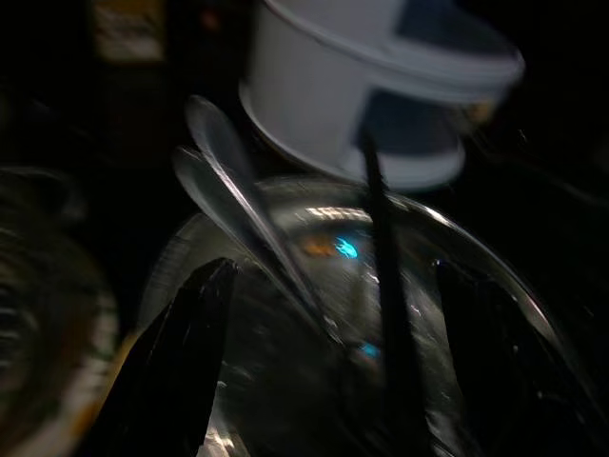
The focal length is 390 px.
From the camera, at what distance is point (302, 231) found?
0.677 feet

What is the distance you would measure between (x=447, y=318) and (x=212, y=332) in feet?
0.20

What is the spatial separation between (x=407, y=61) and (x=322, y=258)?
161 mm

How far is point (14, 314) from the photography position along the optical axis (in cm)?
17.2

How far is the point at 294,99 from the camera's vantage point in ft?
1.01

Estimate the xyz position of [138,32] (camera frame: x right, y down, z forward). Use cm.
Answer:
(-17.1, -19.2, 38.6)

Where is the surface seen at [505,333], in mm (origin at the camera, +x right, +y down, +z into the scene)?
(39, 22, 77)

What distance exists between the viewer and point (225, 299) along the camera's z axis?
0.340ft

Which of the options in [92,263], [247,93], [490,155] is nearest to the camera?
[92,263]

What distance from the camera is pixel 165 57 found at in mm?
424

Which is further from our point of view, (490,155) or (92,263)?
(490,155)

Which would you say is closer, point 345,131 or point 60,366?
point 60,366

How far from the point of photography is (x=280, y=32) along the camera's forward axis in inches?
11.53

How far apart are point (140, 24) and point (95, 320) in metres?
0.32

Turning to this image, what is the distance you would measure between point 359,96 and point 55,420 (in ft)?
0.84

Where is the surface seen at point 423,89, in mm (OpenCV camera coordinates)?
(83, -98, 279)

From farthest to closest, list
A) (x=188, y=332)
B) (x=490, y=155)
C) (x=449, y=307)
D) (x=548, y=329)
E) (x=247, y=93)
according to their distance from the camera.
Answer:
(x=490, y=155) > (x=247, y=93) > (x=548, y=329) > (x=449, y=307) > (x=188, y=332)

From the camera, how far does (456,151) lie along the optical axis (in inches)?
16.52

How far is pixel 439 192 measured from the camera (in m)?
0.38

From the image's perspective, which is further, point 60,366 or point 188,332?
point 60,366

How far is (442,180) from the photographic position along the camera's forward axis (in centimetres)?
38.1

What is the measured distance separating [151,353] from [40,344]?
143 mm

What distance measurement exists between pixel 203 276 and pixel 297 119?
244mm
